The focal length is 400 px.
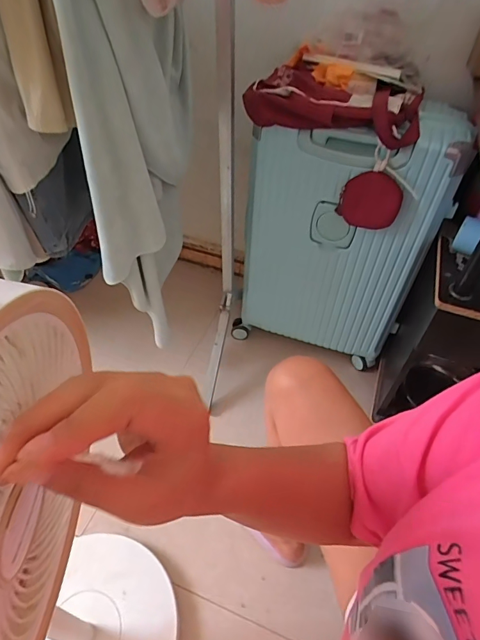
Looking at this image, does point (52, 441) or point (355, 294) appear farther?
point (355, 294)

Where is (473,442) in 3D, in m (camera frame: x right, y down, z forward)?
(0.147, 0.077, 0.250)

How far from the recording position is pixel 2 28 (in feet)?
1.947

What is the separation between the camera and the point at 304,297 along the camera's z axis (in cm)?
107.4

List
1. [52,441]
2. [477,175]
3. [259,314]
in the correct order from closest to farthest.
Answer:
1. [52,441]
2. [477,175]
3. [259,314]

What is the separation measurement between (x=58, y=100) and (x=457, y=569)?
754 millimetres

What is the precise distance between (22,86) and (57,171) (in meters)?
0.252

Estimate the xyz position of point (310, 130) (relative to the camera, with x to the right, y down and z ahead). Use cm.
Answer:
(13.6, -36.2, 76.3)

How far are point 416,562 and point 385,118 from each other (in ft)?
2.283

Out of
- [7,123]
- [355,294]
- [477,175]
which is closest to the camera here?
[7,123]

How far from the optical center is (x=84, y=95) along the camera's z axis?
59.7 cm

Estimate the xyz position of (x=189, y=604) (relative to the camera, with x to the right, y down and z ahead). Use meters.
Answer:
(-0.098, 0.551, 0.771)

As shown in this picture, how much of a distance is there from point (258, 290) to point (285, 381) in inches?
20.57

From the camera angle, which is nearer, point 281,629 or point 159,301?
point 281,629

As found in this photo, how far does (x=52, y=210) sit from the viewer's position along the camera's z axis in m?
0.867

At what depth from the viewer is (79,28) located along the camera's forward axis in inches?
21.31

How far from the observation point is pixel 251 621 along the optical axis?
767 mm

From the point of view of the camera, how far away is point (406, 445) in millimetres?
308

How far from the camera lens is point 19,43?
1.907ft

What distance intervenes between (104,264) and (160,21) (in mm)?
419

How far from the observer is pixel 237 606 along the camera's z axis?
0.781 m

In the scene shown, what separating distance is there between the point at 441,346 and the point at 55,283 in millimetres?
1204

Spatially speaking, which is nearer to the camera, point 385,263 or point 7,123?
point 7,123
